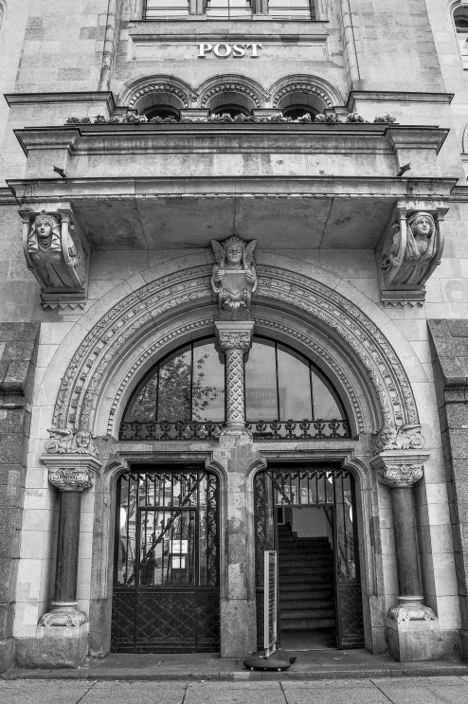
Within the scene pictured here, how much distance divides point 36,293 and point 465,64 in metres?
10.5

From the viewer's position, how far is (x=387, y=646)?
356 inches

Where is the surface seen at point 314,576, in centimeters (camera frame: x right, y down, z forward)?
(188, 526, 1428)

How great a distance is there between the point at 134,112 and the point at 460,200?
640 cm

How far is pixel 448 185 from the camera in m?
9.24

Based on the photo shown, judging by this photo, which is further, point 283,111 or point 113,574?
point 283,111

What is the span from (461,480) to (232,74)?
29.1ft

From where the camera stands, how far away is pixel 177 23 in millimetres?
12820

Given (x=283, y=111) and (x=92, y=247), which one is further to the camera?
(x=283, y=111)

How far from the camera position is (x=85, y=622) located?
8.94 meters

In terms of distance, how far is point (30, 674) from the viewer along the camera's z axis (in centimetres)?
805

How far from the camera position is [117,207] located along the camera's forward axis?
934 centimetres

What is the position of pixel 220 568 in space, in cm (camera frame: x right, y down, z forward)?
(-22, 342, 960)

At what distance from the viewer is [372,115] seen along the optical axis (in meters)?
11.3

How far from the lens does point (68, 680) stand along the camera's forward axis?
793cm

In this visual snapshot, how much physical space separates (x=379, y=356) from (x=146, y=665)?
5.79 meters

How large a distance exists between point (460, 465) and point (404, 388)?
1440mm

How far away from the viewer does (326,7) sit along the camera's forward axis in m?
13.1

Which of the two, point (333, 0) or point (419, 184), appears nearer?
point (419, 184)

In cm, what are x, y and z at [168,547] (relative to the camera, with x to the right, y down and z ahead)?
(-108, 319, 996)

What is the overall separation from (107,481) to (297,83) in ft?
28.2
